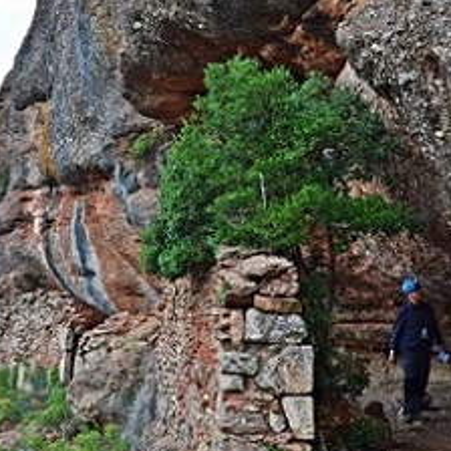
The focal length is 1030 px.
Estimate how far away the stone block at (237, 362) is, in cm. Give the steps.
Edge pixels: (220, 362), (258, 364)
True size: about 27.4 cm
Size in pixels = sqrt((258 - 220)^2 + (364 - 362)^2) = 38 px
Distance from the camera = focal length * true size / size in pixels = 1030 * 27.4 / 38 = 742.7 cm
